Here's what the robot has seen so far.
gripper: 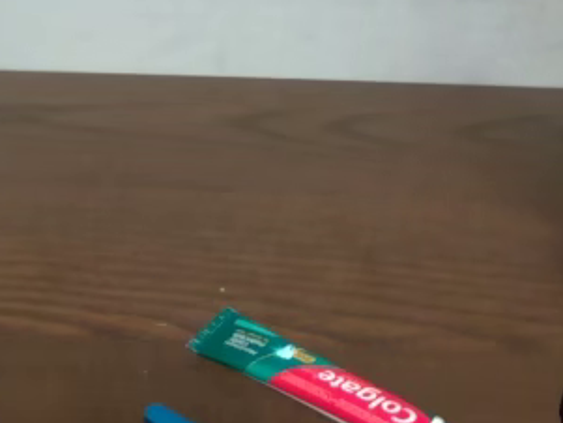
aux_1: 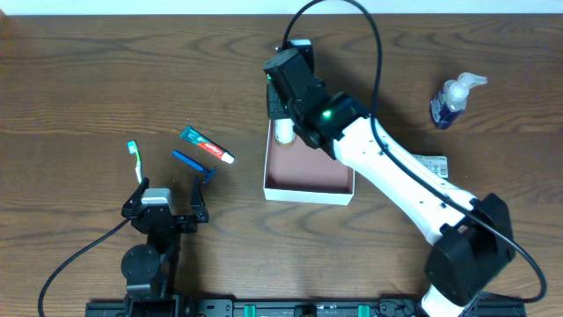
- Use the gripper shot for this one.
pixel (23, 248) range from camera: 380 mm
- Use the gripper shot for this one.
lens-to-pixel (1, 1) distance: 563 mm
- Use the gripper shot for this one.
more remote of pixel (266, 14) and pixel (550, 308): Pixel (266, 14)
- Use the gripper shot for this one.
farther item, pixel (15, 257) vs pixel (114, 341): Pixel (15, 257)
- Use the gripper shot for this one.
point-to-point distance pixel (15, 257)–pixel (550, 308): 320 mm
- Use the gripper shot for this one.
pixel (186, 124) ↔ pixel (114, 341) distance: 248 mm
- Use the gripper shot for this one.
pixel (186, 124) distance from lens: 524 mm
